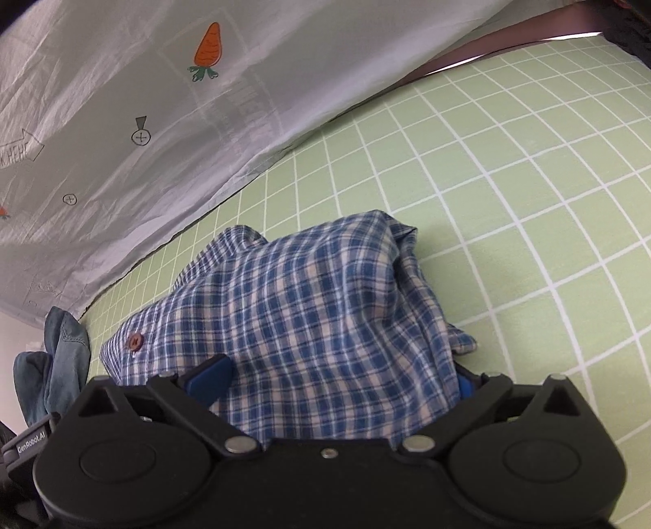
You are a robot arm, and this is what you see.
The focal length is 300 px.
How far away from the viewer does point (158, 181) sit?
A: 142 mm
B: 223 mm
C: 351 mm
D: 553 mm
C
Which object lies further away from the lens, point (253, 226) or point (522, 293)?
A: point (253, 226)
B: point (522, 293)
A
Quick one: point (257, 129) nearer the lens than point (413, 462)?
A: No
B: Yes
A
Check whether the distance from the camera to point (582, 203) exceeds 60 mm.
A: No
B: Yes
B
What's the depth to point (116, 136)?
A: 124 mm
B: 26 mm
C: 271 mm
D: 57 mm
C
